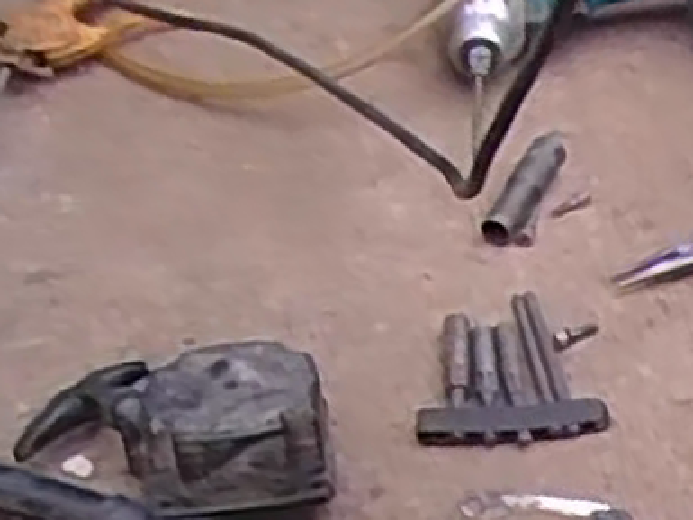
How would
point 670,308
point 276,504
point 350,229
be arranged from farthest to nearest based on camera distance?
point 350,229
point 670,308
point 276,504

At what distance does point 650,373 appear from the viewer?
0.68 m

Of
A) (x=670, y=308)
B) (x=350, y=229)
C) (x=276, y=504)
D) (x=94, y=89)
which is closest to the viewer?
(x=276, y=504)

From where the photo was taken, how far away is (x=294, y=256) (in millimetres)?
782

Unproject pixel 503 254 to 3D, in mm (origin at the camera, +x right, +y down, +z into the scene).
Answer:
(86, -3, 759)

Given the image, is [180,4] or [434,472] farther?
[180,4]

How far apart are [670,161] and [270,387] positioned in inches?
12.10

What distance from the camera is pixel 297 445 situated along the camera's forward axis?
2.018ft

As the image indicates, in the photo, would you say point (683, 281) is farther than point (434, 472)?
Yes

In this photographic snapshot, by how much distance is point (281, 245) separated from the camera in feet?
2.59

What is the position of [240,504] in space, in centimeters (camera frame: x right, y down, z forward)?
(-4.7, 10.8, 61.7)

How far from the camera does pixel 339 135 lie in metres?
0.84

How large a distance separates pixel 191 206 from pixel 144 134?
8.0cm

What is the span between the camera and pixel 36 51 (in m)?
0.90

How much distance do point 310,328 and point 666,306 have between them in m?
0.19

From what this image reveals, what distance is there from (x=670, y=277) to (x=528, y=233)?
8.5cm

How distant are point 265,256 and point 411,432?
6.42 inches

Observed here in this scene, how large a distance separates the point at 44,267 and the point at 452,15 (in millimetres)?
287

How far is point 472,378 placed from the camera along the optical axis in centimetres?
68.1

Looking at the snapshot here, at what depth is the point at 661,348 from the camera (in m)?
0.69

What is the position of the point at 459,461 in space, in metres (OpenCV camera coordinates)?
(0.053, 0.095, 0.649)

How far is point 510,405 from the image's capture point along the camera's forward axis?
0.67 meters

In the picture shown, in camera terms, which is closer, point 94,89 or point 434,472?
point 434,472
